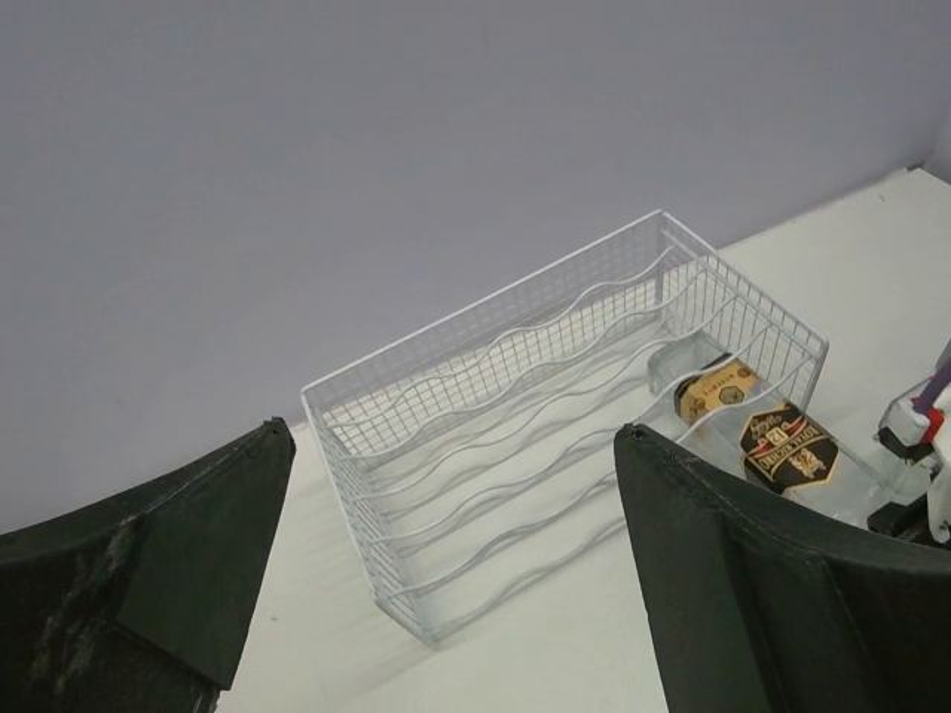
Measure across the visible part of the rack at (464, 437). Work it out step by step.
Real size ≈ 23.8 cm
Edges: (492, 295), (612, 490)
Size in the image = √((612 − 492)² + (490 − 295)²) = 229 px
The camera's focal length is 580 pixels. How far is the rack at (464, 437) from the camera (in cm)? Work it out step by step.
Depth = focal length × real size ÷ size in the image = 580 × 23.8 ÷ 229 = 60.3 cm
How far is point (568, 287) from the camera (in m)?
0.66
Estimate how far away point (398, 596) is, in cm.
51.0
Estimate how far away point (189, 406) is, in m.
0.60
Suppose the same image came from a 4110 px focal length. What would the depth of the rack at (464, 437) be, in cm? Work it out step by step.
Depth = focal length × real size ÷ size in the image = 4110 × 23.8 ÷ 229 = 427.2 cm
